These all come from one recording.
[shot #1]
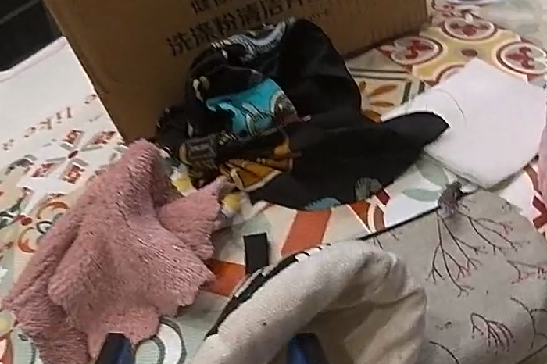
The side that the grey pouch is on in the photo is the right.
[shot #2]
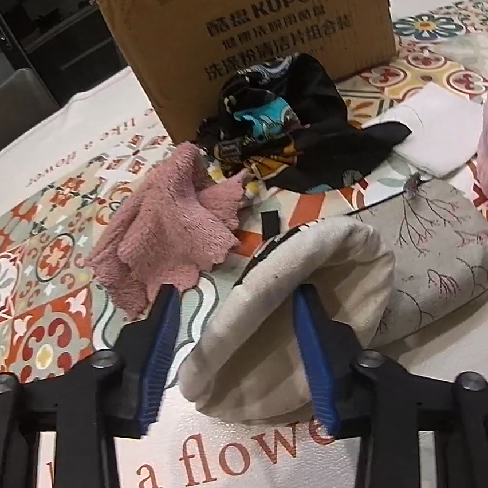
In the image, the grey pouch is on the right.
